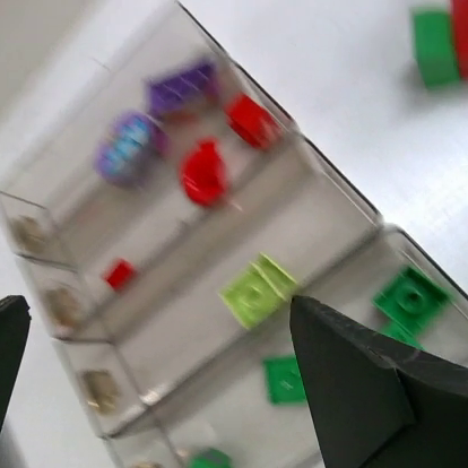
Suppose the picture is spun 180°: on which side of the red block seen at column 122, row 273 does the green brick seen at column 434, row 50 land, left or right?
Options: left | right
left
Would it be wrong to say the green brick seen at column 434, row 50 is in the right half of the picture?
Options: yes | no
no
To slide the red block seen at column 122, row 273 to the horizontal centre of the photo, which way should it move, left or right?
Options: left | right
right
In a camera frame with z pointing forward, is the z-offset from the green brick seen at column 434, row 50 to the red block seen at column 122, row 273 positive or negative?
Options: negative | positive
positive
